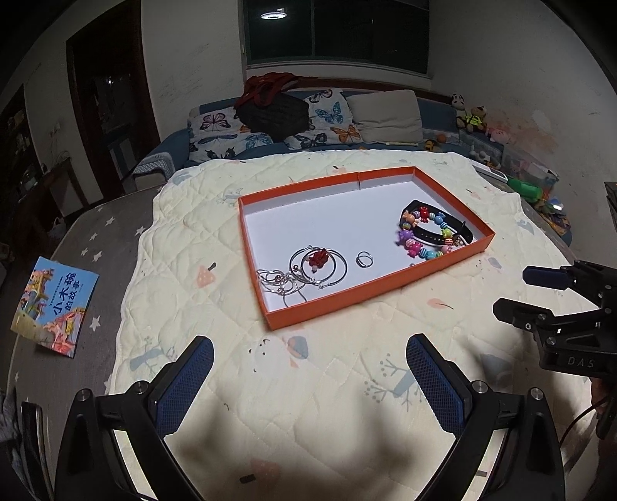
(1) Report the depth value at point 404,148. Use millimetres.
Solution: 1445 millimetres
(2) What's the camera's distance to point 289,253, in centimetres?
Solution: 26.7 centimetres
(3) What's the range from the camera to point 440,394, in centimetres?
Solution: 7.1 centimetres
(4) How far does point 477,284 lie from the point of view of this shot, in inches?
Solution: 8.9 inches
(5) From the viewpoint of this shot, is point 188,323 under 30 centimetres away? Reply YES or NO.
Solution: YES
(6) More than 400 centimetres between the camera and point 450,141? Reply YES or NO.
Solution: NO
